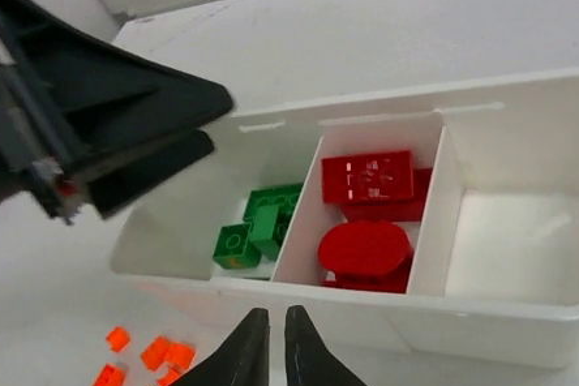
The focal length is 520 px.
If rows were numbered upward starting from the bottom edge, which of the green lego at x=234, y=253 or the orange lego at x=108, y=381 would be in a higher-numbered row? the green lego
Seen by the camera, which item is not farther left, the orange lego at x=108, y=381 or the green lego at x=234, y=253? the green lego
When the green lego at x=234, y=253 is spotted before the orange lego at x=108, y=381 during a straight side-to-side glance across the photo, toward which side, left or right, is the glance moving? left
